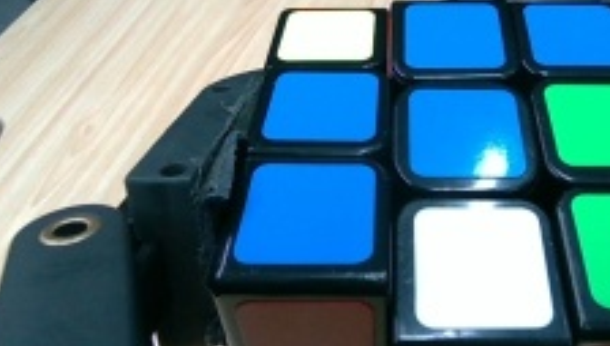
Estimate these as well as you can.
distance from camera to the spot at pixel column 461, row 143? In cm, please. about 8.2 centimeters
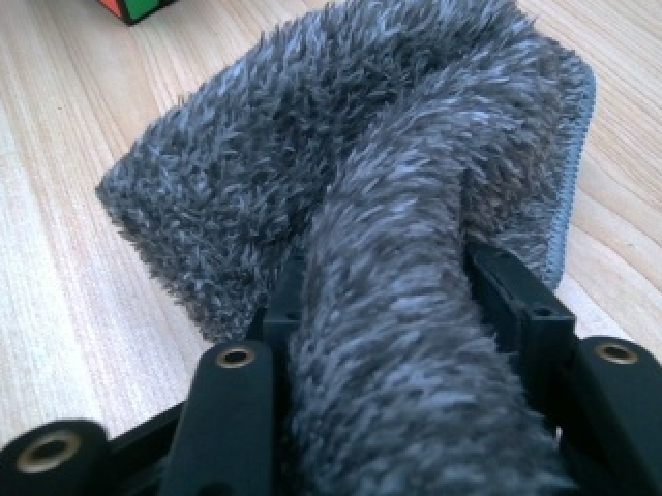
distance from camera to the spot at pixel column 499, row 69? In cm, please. about 9.4 centimeters
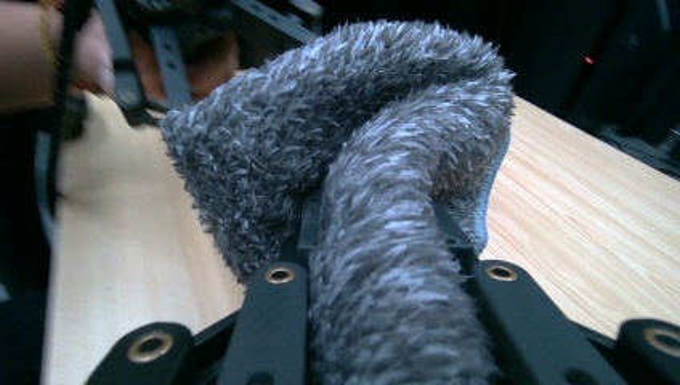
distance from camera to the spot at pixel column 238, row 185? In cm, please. about 9.6 centimeters
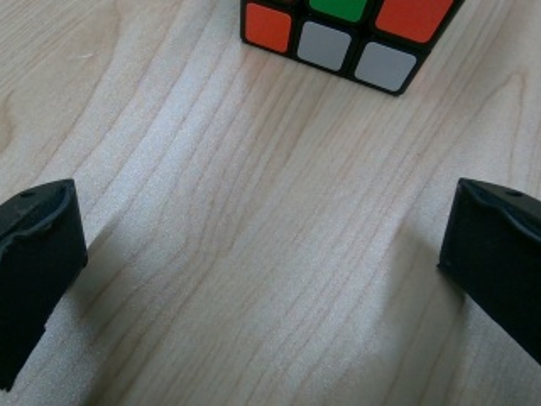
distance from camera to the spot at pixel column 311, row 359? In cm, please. about 8.9 centimeters
